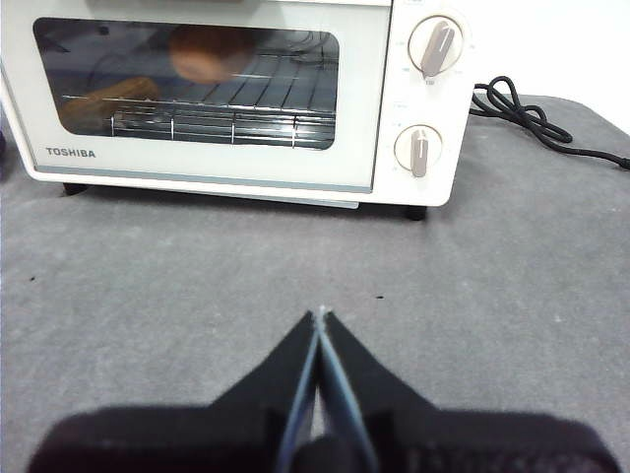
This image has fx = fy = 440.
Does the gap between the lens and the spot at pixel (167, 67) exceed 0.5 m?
no
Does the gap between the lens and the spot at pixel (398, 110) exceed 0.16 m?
yes
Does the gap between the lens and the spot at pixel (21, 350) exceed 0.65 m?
no
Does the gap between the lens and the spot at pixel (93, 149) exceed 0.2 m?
yes
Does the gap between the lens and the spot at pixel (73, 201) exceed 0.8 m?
no
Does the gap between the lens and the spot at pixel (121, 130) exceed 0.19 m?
yes
